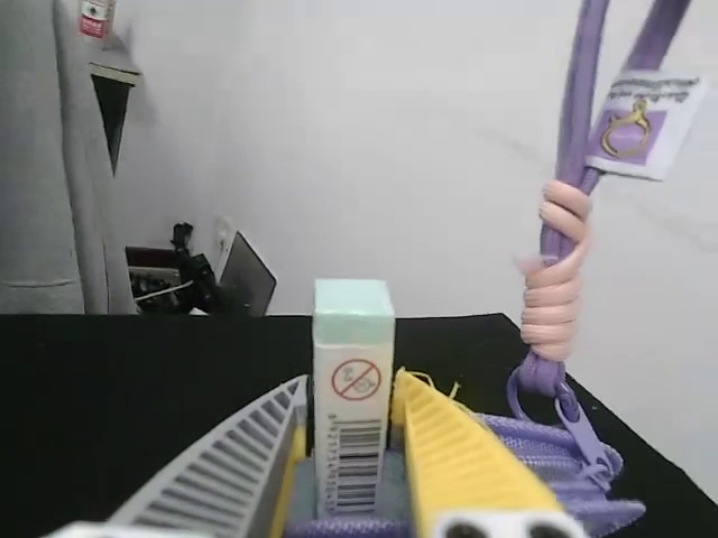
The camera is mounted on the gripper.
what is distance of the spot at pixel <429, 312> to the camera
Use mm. Approximately 1018 mm.
